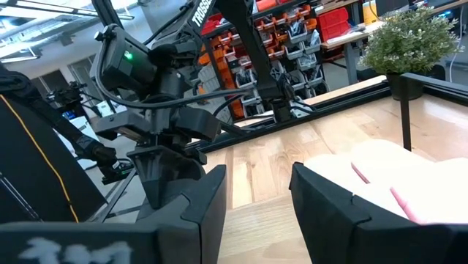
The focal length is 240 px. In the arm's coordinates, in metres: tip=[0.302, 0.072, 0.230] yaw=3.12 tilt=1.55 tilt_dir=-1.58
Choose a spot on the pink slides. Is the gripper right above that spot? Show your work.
Pink slides: at (395, 176)
Going straight down, the gripper lands: below the image
Error right in the image ≈ 0.133 m
Error up in the image ≈ 0.142 m
Image right, in the arm's axes = (cos(yaw), sin(yaw)) = (cos(3.12), sin(3.12)) = (-1.000, 0.022)
Image up, in the arm's axes = (-sin(yaw), cos(yaw)) = (-0.022, -1.000)
Move = error right · image right + error up · image up = 0.133 · (-1.000, 0.022) + 0.142 · (-0.022, -1.000) = (-0.136, -0.139) m
Target = tip + move = (0.302, 0.072) + (-0.136, -0.139) = (0.166, -0.067) m
Length of the move = √((-0.136)² + (-0.139)²) = 0.194 m
Lined up (within 0.02 m)? 0.194 ≥ 0.02, so no
